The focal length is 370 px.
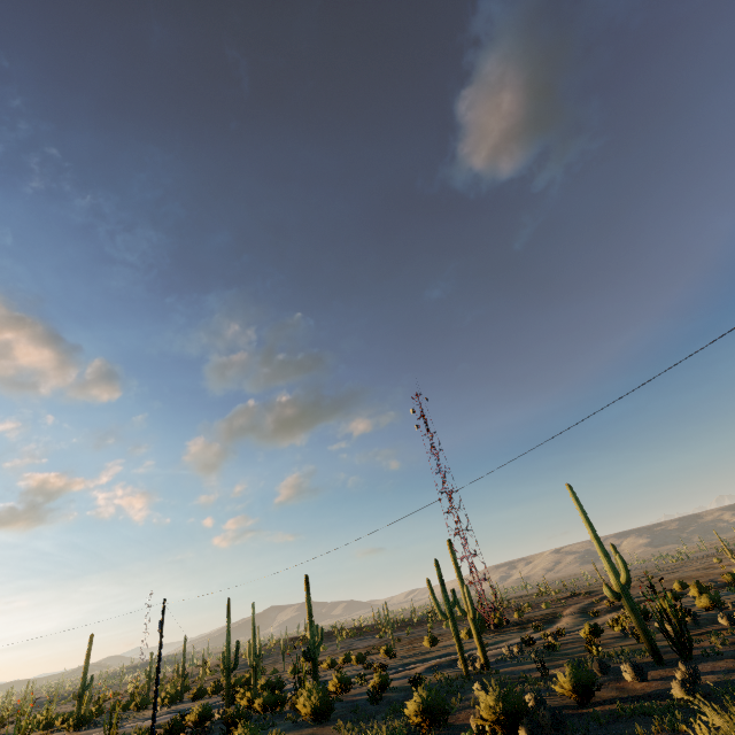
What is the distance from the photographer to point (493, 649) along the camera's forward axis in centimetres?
4391

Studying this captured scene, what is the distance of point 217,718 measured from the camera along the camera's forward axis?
32.3 m

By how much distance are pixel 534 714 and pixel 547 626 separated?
193 ft

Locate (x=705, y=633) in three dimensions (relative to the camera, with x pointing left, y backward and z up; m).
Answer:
(-24.95, -27.11, -19.61)

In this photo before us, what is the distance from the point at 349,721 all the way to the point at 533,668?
1405 cm

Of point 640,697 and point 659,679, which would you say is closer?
point 640,697

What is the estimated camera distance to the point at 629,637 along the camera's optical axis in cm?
3175

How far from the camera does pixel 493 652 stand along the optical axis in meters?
38.3

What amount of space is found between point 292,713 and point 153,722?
9806mm

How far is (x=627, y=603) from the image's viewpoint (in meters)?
22.6

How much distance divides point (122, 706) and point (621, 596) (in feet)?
273

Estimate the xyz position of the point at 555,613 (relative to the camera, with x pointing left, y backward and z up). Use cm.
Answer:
(-4052, -7931, -5316)

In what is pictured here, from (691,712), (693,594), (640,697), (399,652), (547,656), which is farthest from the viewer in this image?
(399,652)

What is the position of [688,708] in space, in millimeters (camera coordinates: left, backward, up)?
(-12112, -13867, -12849)

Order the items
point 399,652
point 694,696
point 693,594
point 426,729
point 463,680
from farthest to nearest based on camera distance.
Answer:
point 399,652 → point 693,594 → point 463,680 → point 426,729 → point 694,696

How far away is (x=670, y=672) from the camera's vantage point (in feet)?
63.7

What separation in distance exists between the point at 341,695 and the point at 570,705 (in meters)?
21.3

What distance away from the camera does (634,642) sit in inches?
1148

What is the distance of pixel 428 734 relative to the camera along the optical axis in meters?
16.6

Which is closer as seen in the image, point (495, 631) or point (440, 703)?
point (440, 703)

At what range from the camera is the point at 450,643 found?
208ft

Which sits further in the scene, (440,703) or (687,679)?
(440,703)

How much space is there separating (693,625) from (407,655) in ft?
143
